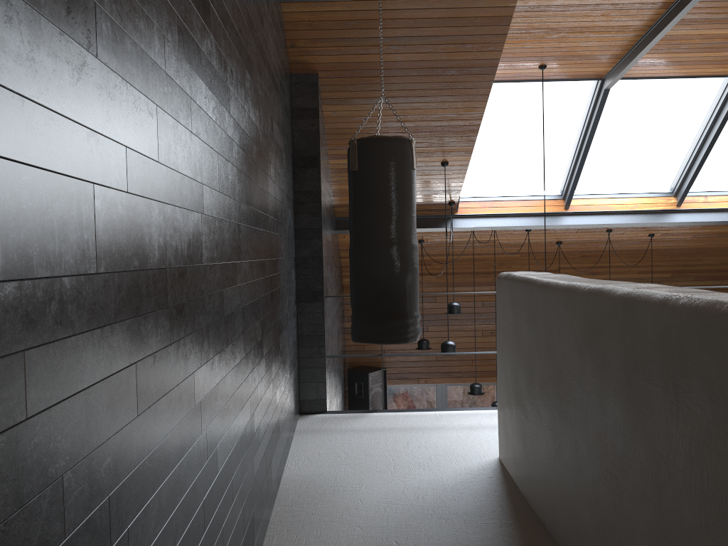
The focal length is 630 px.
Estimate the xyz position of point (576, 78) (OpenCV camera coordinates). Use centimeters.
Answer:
(205, -187, 609)

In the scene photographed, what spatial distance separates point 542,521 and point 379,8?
10.1 feet

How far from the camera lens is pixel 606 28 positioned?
5078 mm

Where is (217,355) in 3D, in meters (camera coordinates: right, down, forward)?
(-0.43, 0.25, 1.87)

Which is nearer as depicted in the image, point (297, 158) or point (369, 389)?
point (297, 158)

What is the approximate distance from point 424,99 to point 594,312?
3.46 m

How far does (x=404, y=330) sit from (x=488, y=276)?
569 cm

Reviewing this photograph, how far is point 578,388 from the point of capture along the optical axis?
230cm

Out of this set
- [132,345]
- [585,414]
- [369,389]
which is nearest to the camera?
[132,345]

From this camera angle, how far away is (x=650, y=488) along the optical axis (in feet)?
5.69

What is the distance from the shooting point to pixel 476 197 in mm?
7406

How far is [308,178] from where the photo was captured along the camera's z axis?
4866mm

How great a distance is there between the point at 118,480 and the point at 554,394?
6.42 ft

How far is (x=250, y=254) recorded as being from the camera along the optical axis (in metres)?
2.56

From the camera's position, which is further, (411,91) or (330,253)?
(330,253)

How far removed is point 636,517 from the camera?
72.0 inches

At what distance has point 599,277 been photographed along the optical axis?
9.36 metres

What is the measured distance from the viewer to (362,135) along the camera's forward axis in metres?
5.68

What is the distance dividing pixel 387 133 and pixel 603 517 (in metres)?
4.18

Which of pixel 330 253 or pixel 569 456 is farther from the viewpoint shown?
pixel 330 253

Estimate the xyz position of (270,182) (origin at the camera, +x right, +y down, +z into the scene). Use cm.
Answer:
(-49, -47, 332)

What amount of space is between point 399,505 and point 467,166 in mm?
3962

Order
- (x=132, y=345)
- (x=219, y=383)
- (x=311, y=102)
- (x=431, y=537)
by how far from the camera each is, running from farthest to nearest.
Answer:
(x=311, y=102) > (x=431, y=537) > (x=219, y=383) > (x=132, y=345)
